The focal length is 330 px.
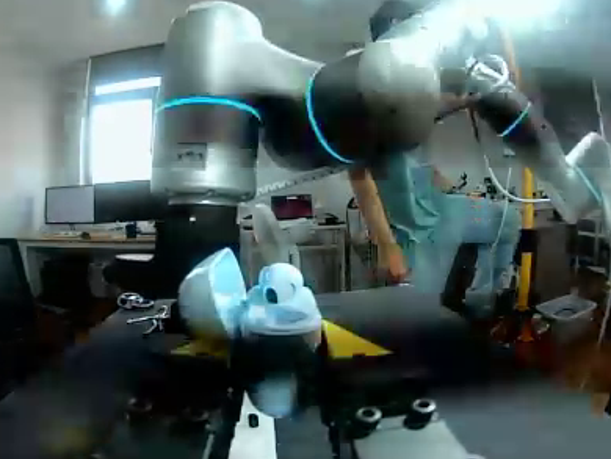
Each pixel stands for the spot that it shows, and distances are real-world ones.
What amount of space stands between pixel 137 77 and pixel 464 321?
3.240 m

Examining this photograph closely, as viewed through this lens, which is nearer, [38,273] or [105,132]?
[38,273]

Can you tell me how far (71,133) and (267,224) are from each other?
2556 millimetres

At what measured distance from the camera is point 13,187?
1.892m

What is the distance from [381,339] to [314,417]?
0.220 metres

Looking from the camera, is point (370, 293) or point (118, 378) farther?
point (370, 293)

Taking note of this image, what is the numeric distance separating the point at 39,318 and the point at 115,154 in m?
2.120

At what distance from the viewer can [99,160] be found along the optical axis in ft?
8.835

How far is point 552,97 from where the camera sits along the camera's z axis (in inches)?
106.56

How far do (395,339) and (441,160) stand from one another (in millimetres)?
2748

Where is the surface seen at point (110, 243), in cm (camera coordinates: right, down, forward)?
(-131.1, 12.0, 195.5)

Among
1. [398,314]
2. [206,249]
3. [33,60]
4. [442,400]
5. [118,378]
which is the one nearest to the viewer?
[206,249]

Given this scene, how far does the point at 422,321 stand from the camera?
1.807 feet

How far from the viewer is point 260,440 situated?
0.874ft

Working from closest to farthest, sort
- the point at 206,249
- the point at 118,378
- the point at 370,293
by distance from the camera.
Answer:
1. the point at 206,249
2. the point at 118,378
3. the point at 370,293

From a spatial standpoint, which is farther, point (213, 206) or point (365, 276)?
point (365, 276)

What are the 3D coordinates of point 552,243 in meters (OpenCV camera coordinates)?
(1.502, 0.124, 1.592)

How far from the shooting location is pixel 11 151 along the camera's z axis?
1.844 meters

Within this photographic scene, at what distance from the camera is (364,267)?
254.7cm

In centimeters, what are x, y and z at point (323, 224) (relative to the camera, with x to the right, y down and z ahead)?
(13.9, -3.5, 253.7)

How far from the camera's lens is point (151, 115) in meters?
2.729

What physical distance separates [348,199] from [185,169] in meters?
2.663

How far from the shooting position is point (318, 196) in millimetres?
2834
